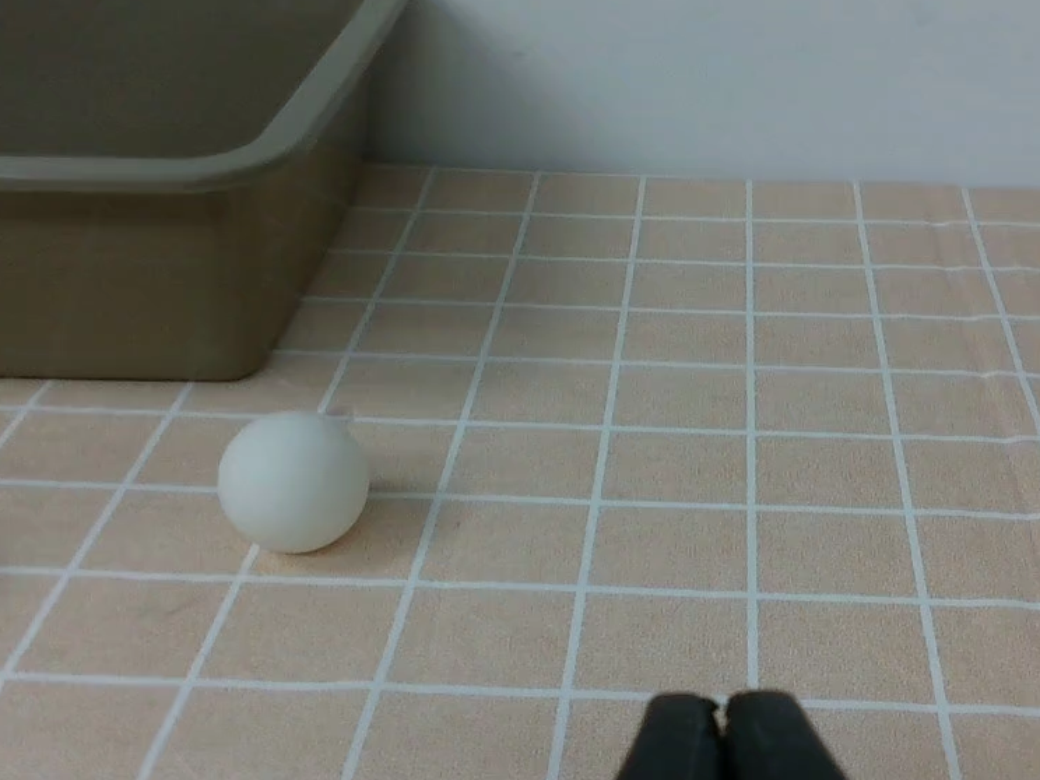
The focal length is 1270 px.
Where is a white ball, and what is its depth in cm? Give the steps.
Location: (295, 460)
Edge pixels: (218, 482), (368, 482)
Size in pixels = 368 - 218 = 150 px
True size: about 3.9 cm
Distance = focal length * true size / size in pixels = 1270 * 3.9 / 150 = 33.0 cm
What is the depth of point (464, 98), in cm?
57.3
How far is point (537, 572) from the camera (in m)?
0.360
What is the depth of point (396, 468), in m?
0.398
